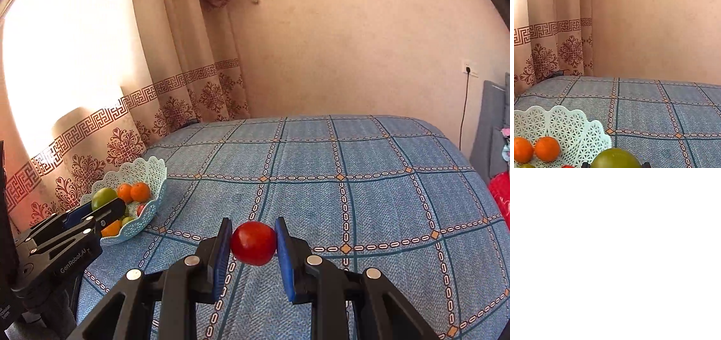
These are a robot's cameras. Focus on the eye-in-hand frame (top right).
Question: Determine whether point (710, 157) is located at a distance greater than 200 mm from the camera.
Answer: yes

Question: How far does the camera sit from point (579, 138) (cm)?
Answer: That's 25.8 cm.

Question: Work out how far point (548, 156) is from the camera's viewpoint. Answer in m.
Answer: I'd say 0.225 m.

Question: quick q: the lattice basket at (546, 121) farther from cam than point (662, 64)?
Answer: no

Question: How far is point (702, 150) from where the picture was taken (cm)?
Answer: About 27.6 cm.

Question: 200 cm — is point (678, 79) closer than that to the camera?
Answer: yes

